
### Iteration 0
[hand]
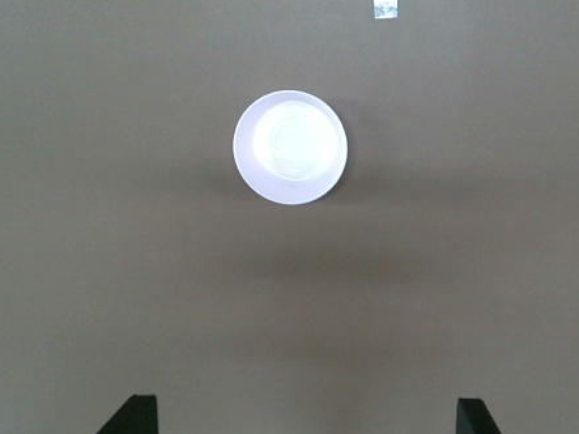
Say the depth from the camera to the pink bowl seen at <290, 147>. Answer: 56.6 cm
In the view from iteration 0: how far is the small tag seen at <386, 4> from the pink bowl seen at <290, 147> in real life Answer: 18.1 cm

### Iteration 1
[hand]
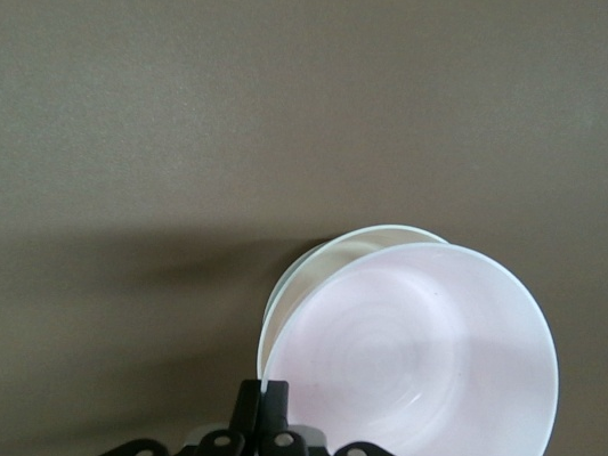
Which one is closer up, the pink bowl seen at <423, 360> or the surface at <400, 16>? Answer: the pink bowl seen at <423, 360>
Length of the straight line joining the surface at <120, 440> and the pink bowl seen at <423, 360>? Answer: 15.5 cm

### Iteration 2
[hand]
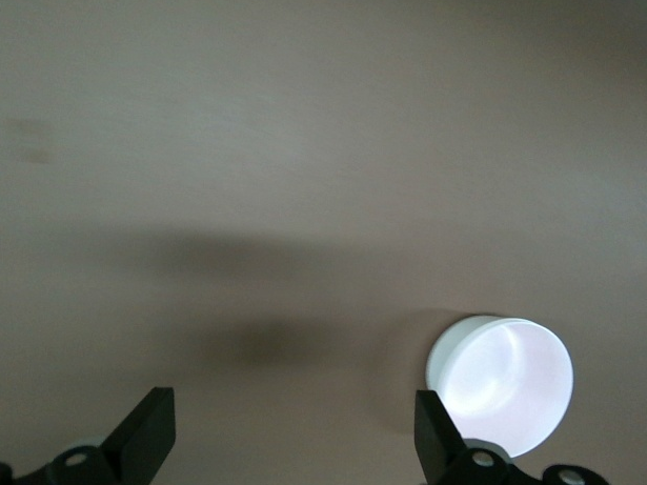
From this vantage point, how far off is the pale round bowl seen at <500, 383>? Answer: 37.6 cm
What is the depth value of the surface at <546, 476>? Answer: 9.8 cm
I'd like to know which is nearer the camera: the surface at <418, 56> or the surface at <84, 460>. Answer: the surface at <84, 460>
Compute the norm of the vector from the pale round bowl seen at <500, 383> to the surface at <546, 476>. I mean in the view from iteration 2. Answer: 30.9 cm
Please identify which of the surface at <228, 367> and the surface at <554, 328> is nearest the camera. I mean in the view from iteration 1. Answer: the surface at <228, 367>
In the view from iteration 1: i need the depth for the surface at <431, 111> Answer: 24.5 cm
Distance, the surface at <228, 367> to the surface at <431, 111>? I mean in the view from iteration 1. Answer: 17.6 cm
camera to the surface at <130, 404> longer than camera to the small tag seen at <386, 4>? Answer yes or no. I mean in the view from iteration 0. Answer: no
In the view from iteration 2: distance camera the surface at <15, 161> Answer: 27.7 cm
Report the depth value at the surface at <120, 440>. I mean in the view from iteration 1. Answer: 21.5 cm
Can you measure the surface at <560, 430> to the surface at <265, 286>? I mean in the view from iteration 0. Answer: 42.1 cm
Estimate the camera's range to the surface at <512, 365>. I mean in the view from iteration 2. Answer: 37.7 cm
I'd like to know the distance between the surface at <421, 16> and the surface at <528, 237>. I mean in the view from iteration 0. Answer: 27.7 cm
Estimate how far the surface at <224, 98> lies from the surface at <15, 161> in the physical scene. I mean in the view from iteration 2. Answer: 15.0 cm
